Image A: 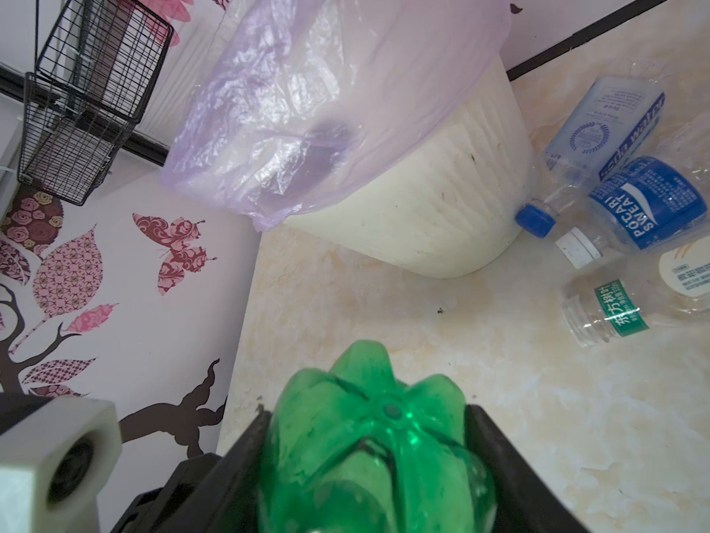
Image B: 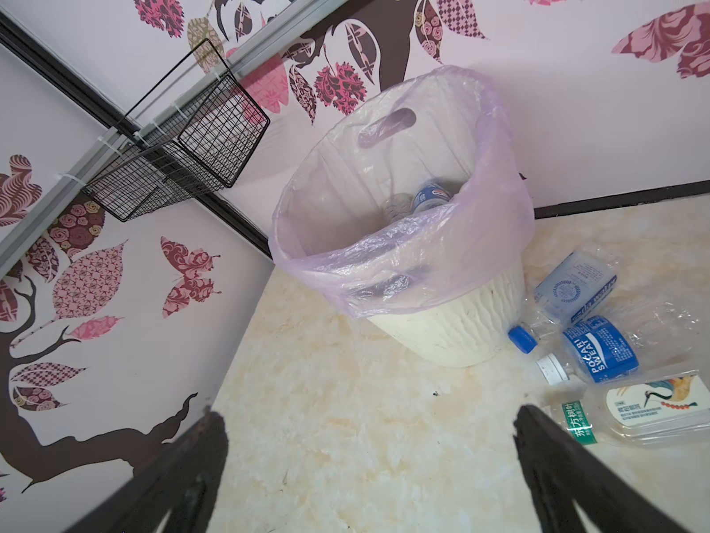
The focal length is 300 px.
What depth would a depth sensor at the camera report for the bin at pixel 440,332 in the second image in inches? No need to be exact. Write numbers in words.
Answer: Fourteen inches
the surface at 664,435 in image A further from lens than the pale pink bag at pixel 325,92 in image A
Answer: Yes
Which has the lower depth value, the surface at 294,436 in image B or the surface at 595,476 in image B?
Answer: The surface at 595,476 in image B
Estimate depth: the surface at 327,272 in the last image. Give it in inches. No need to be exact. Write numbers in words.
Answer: Ten inches
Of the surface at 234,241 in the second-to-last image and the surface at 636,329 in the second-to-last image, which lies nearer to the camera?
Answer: The surface at 636,329 in the second-to-last image
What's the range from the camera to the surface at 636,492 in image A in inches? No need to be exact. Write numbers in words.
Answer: Nine inches
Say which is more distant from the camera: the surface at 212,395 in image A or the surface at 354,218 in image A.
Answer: The surface at 212,395 in image A
